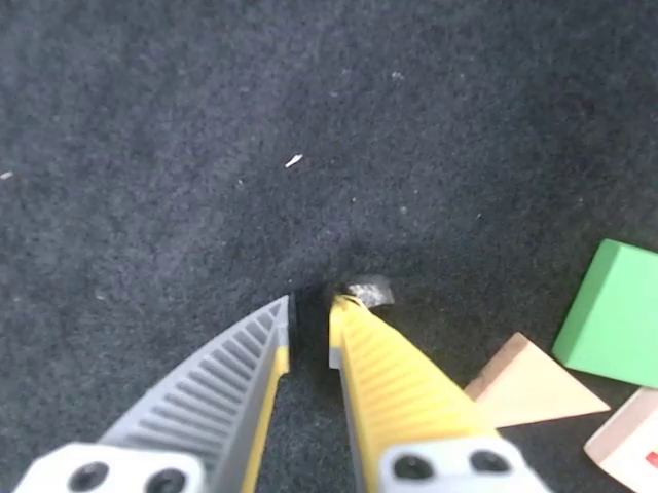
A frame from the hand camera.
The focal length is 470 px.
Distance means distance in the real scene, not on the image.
The Euclidean distance from the point at (x=166, y=320) to the point at (x=361, y=28) measures 8.7 centimeters.
In this image, the depth of the point at (x=482, y=288) is roughly 12.7 centimeters.
In this image, the depth of the point at (x=361, y=28) is roughly 10.8 centimeters.
A straight line from the point at (x=553, y=62) to the point at (x=19, y=434) would be 17.0 centimeters long.
From the lens, the point at (x=29, y=254) is about 11.8 centimeters away.
